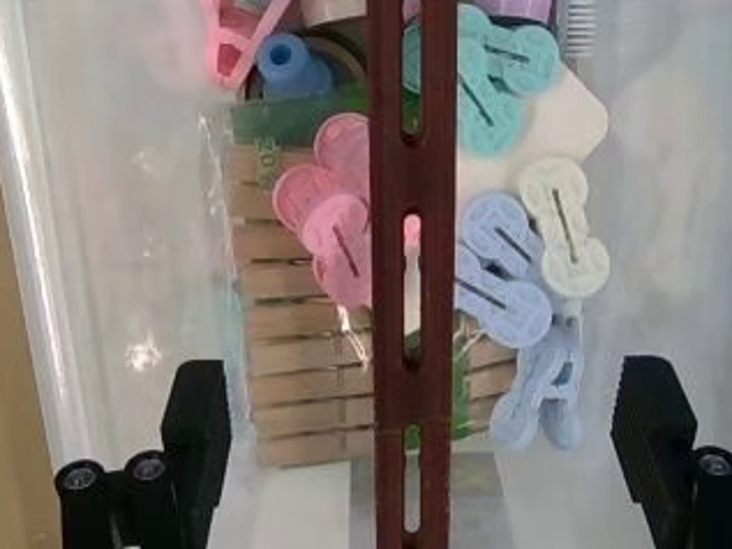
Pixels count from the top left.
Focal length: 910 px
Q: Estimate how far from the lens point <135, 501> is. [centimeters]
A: About 15.1 cm.
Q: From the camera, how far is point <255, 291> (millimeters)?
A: Looks like 339 mm.
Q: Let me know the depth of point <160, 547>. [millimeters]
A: Somewhere near 145 mm.
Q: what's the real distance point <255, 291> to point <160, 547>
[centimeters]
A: That's roughly 19.8 cm.
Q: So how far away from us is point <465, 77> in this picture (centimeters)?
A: Approximately 32.5 cm.
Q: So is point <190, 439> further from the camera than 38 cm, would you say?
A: No
